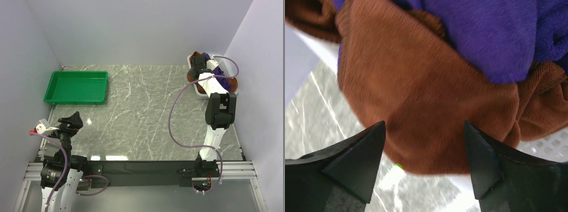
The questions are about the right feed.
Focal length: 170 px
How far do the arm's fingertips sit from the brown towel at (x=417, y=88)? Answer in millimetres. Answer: The brown towel at (x=417, y=88) is 34 mm away.
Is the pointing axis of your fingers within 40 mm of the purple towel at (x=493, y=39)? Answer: Nope
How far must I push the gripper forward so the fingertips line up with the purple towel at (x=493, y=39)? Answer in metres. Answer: 0.017 m in the pointing direction.
